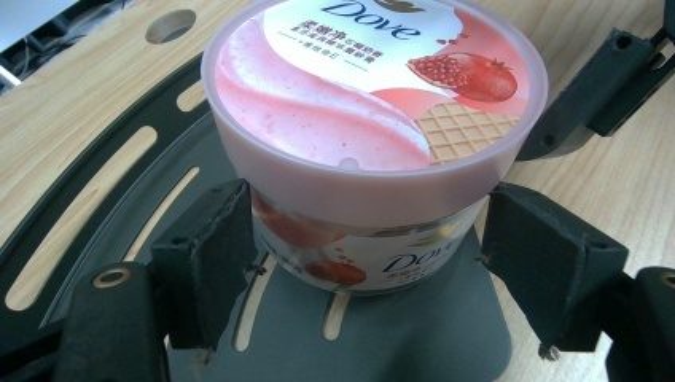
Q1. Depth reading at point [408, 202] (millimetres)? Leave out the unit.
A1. 69

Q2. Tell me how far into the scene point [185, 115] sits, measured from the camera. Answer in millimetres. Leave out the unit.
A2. 225

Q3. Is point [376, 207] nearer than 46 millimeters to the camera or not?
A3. No

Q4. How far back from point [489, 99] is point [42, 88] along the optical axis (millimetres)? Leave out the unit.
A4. 227

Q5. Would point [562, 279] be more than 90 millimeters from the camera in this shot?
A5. No

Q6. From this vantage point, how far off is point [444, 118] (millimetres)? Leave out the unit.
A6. 72

